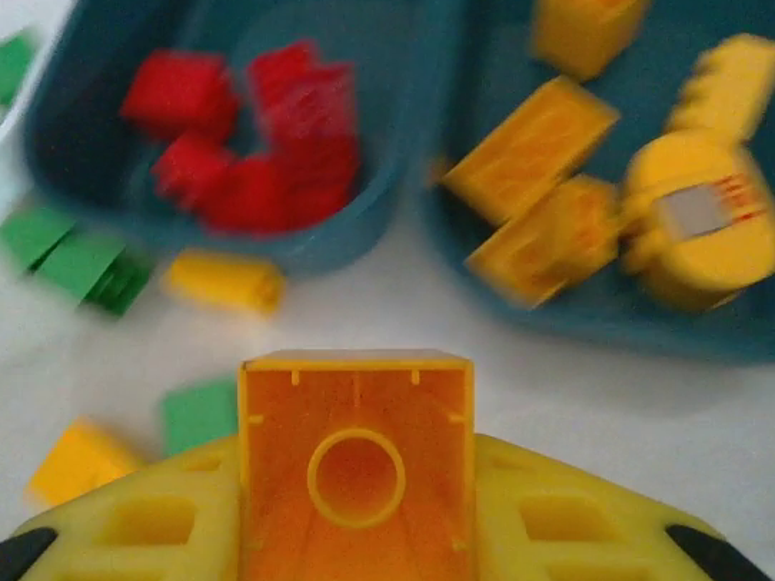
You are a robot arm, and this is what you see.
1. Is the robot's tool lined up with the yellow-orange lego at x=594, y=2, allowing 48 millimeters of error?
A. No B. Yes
A.
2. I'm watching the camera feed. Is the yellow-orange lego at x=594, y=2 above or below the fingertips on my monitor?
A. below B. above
B.
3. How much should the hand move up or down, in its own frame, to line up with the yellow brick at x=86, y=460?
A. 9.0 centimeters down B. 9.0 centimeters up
A.
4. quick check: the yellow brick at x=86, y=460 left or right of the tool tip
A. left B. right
A.
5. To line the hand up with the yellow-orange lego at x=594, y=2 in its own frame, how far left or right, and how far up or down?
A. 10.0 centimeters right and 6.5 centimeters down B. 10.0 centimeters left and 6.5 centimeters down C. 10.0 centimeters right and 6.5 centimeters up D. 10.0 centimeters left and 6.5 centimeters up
C.
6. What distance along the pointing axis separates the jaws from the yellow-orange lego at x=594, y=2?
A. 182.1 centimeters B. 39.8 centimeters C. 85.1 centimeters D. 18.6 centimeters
D.
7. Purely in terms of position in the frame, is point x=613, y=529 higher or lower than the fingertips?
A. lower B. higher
A.
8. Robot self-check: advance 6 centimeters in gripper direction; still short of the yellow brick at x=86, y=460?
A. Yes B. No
A.
